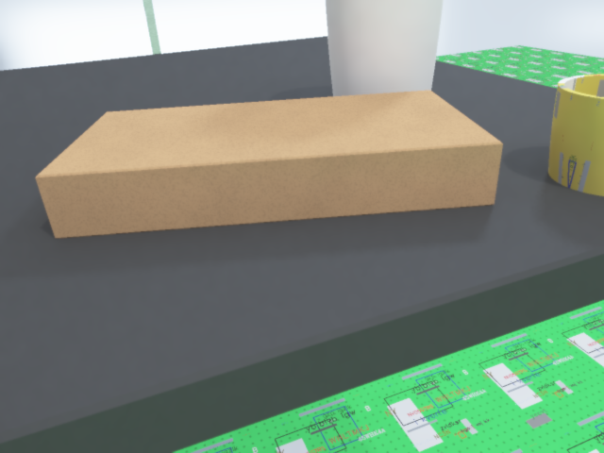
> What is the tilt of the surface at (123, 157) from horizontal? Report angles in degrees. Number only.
0
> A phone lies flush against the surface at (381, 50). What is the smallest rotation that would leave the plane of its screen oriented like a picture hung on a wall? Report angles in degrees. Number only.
4
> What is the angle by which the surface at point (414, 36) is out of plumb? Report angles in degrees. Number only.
3
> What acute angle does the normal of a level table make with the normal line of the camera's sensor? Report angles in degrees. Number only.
62
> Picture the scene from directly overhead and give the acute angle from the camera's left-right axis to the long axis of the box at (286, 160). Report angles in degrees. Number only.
4
